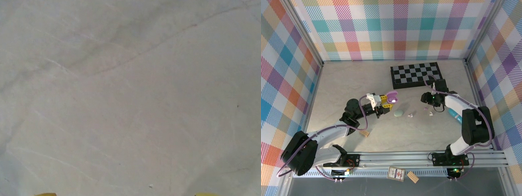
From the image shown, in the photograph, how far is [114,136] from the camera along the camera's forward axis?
0.477 ft

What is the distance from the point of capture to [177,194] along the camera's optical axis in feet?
0.44

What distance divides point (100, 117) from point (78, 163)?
0.03 metres

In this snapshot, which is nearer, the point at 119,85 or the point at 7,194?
the point at 119,85

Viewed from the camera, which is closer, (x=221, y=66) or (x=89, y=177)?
(x=221, y=66)

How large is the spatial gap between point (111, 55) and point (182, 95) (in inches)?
1.73

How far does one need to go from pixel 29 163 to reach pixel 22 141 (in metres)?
0.01

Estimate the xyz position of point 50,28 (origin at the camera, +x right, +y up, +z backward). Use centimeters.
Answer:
(-4.9, 4.2, -15.8)

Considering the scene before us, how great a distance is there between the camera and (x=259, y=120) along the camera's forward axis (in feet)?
0.39

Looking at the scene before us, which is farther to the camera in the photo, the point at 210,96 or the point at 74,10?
the point at 74,10

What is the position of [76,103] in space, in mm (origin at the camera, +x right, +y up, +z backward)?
(-32, -3, -154)

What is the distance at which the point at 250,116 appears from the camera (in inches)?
4.72

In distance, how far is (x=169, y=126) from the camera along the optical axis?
0.13 metres

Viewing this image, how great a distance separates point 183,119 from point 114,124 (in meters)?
0.04

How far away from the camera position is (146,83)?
13.7 centimetres

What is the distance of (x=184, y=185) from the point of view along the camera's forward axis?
0.13 meters

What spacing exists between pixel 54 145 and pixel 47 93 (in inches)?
1.27

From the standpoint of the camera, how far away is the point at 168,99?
0.13 meters

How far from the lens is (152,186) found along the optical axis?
0.14m

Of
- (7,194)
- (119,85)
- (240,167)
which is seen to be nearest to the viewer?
(240,167)

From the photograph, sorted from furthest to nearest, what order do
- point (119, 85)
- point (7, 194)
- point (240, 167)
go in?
point (7, 194) → point (119, 85) → point (240, 167)

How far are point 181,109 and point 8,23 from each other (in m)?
0.13

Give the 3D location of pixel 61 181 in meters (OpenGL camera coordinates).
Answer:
(-0.043, -0.053, -0.160)
